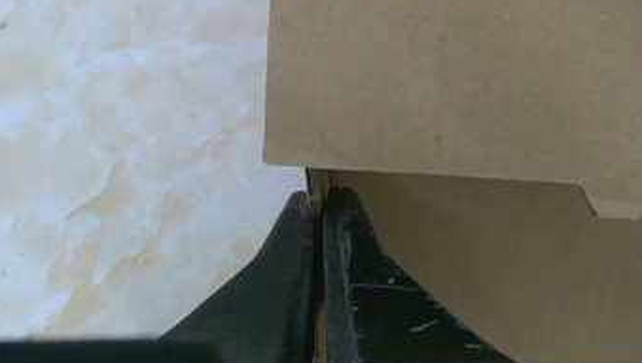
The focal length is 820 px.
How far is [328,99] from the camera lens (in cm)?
9.9

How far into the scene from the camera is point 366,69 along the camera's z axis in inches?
3.83

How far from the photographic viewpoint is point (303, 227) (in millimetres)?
124

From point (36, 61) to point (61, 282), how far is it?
9.3cm

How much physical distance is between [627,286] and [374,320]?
89 millimetres

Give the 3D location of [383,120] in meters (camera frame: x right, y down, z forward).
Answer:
(0.008, -0.008, 0.099)

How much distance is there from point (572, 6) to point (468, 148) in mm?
21

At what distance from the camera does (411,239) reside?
0.160 metres

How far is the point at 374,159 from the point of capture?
0.329ft

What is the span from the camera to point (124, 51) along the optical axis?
320mm

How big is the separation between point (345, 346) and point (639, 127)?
0.044 meters

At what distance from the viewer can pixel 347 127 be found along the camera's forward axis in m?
0.100

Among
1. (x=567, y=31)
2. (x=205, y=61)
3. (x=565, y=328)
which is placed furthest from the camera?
(x=205, y=61)

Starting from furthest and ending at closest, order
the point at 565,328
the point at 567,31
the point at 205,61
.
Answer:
the point at 205,61 > the point at 565,328 > the point at 567,31

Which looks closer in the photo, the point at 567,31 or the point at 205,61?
the point at 567,31

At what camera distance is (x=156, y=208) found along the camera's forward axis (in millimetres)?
293

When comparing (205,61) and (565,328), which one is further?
(205,61)

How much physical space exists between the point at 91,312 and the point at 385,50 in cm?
21.2

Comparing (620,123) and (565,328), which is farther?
(565,328)

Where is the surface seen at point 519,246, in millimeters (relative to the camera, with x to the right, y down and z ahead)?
(38, 12, 158)

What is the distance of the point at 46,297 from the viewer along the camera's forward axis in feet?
0.933

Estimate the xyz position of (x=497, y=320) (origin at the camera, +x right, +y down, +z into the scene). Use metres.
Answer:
(0.035, 0.027, 0.166)
